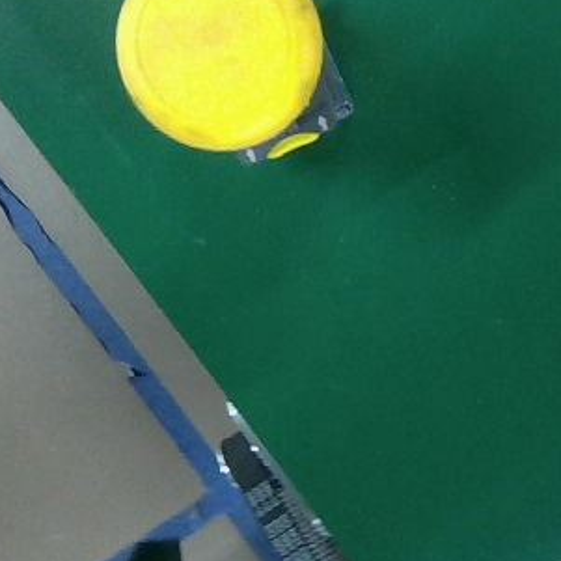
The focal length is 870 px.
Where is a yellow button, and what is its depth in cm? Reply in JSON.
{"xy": [217, 28], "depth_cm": 16.0}
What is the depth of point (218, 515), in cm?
32.5
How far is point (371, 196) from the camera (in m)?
0.232
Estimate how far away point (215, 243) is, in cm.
23.6
